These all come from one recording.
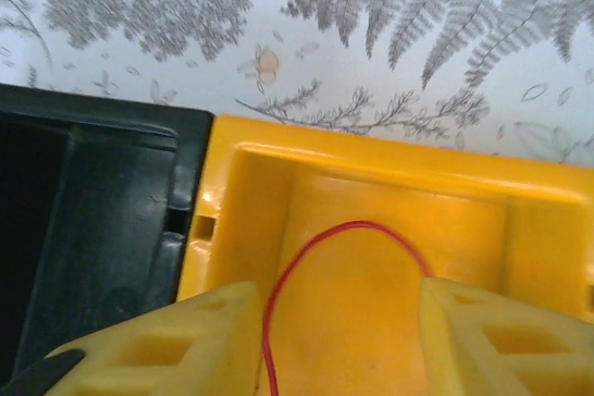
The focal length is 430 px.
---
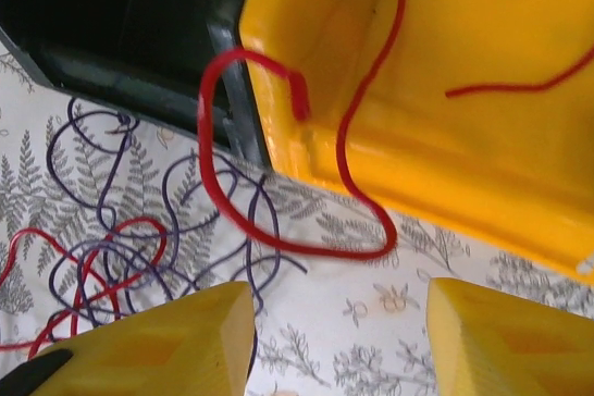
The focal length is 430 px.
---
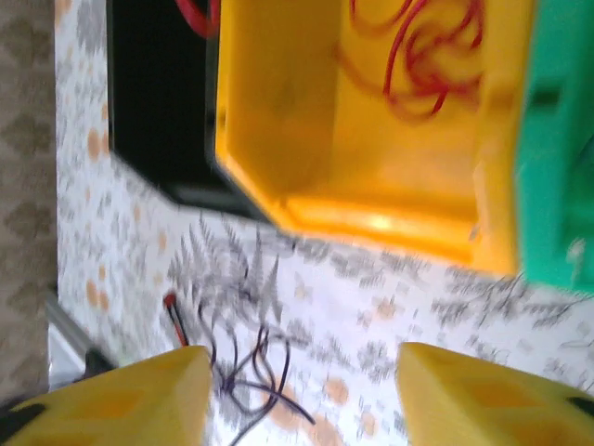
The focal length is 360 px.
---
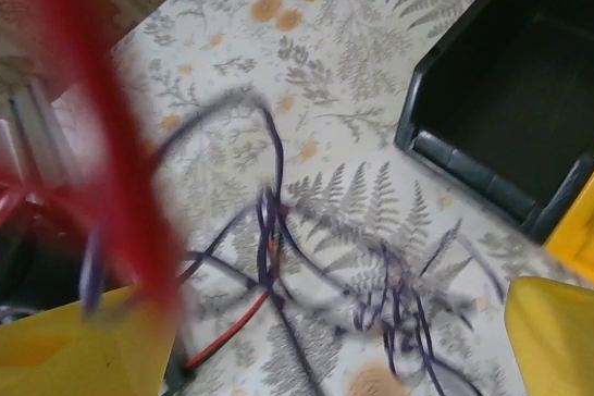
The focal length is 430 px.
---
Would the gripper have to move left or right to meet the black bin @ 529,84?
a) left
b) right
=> b)
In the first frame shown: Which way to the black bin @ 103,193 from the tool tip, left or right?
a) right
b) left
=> b)
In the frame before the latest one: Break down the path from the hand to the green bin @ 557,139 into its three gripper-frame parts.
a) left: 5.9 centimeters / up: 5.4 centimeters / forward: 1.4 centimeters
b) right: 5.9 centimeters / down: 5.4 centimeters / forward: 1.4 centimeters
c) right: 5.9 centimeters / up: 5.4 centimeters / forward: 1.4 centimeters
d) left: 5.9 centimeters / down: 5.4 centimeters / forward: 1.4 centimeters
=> c)
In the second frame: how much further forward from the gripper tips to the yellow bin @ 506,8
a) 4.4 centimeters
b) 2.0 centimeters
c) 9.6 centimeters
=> c)
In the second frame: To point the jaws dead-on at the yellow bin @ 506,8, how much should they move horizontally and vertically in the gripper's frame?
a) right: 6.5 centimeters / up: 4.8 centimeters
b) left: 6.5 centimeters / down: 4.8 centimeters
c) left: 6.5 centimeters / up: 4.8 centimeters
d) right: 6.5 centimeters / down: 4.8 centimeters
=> a)
